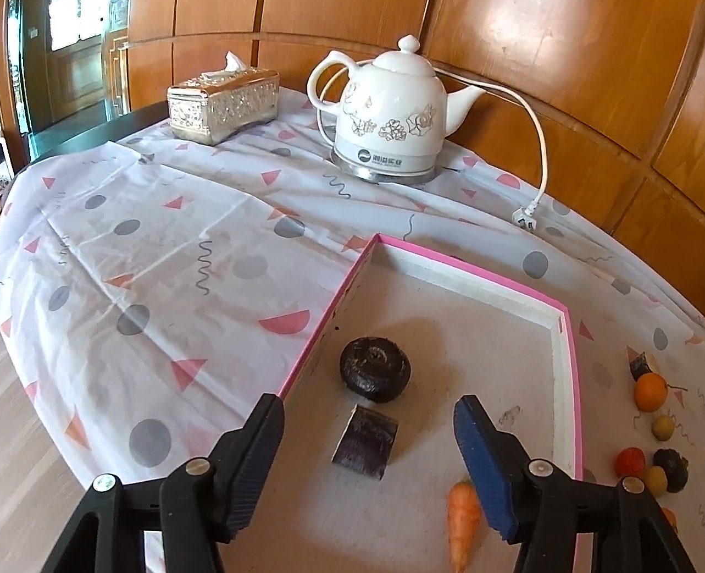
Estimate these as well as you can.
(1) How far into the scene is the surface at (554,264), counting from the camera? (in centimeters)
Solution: 33.4 cm.
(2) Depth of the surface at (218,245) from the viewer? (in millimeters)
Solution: Roughly 303 mm.
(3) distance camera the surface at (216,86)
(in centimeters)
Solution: Approximately 42.7 cm.
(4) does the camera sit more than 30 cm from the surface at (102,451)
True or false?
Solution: False
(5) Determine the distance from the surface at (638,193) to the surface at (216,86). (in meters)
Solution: Just about 0.669 m.
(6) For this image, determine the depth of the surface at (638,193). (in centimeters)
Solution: Close to 36.3 cm.
